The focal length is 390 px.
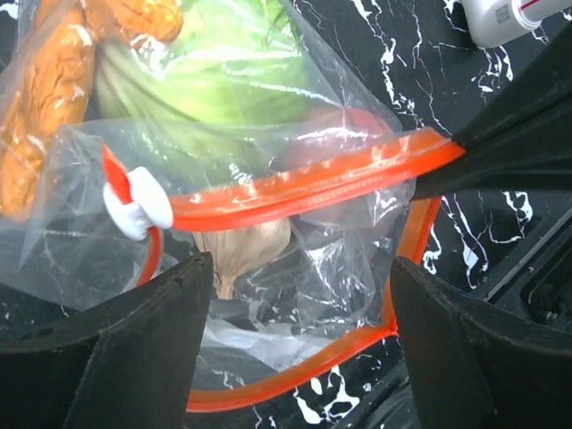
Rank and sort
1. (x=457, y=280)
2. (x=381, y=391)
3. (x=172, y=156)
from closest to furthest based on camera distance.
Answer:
(x=172, y=156) → (x=381, y=391) → (x=457, y=280)

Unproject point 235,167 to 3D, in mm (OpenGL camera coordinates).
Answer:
(-19, 18, -150)

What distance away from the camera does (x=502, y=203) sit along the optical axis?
12.92 inches

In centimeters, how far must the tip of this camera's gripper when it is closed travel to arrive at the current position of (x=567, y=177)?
11.4

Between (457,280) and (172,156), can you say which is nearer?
(172,156)

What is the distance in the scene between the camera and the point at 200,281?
13.7 centimetres

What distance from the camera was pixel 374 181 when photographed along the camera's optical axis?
0.413 ft

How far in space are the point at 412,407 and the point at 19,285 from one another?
27.9 centimetres

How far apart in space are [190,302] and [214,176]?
49 mm

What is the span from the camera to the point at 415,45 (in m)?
0.293

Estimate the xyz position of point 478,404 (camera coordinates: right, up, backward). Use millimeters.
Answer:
(38, -37, -73)

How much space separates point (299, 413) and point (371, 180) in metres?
0.199

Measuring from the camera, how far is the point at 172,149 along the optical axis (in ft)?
0.481

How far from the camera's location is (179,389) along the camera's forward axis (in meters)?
0.115

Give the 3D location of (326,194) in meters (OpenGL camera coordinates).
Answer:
(0.013, 0.006, -0.121)

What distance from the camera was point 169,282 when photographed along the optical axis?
113 millimetres

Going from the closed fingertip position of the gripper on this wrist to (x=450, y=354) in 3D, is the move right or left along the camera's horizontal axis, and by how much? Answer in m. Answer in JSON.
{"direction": "right", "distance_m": 0.033}

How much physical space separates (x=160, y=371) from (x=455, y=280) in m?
0.270

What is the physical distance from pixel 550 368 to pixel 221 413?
0.749 feet

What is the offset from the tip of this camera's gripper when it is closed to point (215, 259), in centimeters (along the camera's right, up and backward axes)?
(-3.6, 0.0, -2.1)

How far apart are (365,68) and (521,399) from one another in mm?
258

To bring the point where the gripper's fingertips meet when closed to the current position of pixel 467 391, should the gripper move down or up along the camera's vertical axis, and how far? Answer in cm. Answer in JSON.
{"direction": "down", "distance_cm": 1.8}

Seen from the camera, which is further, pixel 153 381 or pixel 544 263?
pixel 544 263

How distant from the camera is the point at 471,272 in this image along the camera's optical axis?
316 mm

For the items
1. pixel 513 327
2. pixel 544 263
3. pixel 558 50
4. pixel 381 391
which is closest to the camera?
pixel 513 327

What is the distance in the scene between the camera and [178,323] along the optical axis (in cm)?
11.4

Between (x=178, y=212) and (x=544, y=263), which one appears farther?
(x=544, y=263)
